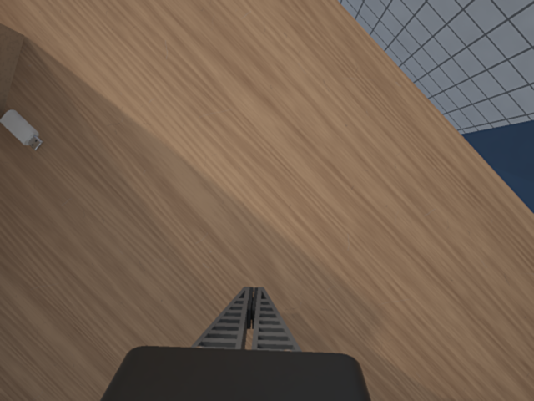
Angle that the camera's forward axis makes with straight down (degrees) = 6°
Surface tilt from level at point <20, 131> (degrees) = 0°
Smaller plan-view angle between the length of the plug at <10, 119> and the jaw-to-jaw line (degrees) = 43°
